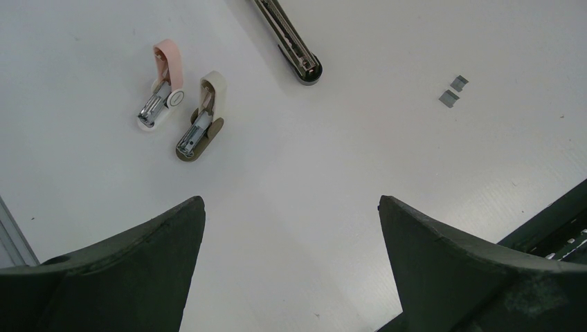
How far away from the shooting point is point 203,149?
34.1 centimetres

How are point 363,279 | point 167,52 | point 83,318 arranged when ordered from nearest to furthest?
1. point 83,318
2. point 167,52
3. point 363,279

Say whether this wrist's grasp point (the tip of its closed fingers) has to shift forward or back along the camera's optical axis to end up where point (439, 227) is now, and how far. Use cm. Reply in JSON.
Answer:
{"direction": "back", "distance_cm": 4.9}

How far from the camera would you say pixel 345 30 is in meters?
0.354

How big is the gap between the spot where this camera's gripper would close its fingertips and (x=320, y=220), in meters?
0.193

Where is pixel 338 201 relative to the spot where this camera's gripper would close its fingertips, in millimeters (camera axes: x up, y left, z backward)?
(-20, -50, -187)

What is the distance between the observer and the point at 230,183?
1.126 ft

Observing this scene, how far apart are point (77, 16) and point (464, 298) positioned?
484 millimetres

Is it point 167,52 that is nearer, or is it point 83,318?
point 83,318

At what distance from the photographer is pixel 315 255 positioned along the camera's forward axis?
1.090 feet

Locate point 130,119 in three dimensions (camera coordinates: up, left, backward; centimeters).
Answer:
(5.9, 19.7, -35.4)

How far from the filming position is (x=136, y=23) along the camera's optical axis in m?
0.364

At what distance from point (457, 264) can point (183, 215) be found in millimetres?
98

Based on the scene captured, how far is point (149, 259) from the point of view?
92 mm

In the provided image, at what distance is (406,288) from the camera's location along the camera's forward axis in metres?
0.115

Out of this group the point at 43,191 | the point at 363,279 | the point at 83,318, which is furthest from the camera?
the point at 43,191

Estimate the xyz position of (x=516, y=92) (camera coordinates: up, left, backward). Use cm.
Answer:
(8.8, -25.3, -34.0)

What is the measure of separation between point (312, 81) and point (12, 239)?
0.394m

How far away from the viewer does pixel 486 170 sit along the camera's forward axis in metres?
0.333

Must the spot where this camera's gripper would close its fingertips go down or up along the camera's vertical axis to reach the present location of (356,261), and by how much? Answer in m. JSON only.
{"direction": "down", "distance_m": 0.086}

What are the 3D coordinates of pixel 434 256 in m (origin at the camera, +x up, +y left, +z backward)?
(-0.027, -0.043, -0.092)

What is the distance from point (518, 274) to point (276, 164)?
294 millimetres

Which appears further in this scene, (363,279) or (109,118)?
(109,118)

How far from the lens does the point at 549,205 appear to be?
0.327 meters

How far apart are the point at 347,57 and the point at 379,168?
13.5cm

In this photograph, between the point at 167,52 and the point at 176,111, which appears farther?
the point at 176,111

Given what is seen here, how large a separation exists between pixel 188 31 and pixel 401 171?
303mm
